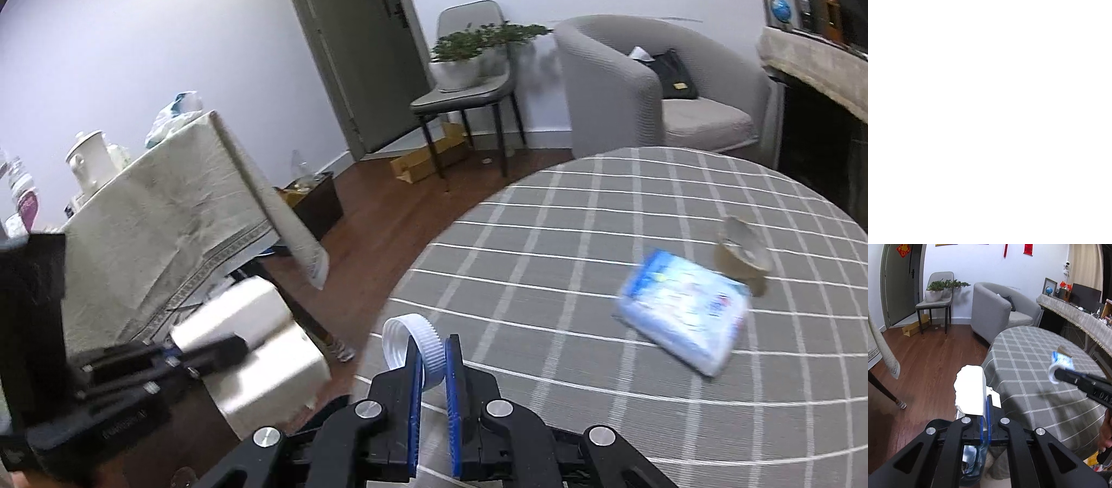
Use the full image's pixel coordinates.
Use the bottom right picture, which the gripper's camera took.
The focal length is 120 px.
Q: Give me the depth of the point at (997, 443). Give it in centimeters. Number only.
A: 6.6
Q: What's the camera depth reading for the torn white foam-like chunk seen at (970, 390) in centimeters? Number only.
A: 10.9
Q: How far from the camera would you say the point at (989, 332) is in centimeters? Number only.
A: 106.9
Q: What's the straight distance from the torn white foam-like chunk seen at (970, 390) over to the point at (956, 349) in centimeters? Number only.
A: 110.3
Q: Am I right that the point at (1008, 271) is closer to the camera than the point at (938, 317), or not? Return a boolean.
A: true
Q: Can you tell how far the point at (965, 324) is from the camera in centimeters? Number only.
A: 166.0
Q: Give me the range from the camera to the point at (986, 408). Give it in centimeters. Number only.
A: 10.4
